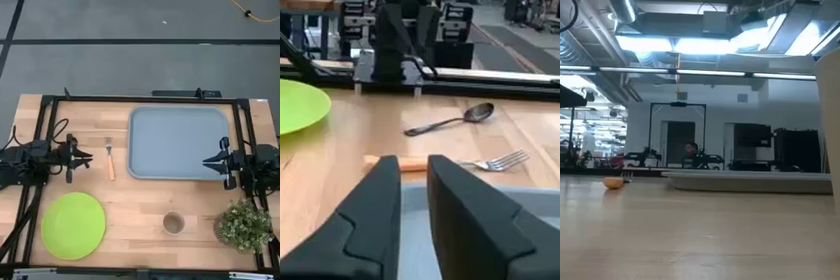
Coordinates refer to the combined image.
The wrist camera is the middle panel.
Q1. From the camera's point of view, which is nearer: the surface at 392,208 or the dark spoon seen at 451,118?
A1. The surface at 392,208

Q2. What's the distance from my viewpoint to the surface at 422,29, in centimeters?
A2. 56.7cm

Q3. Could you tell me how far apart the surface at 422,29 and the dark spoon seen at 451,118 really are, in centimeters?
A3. 16.1cm

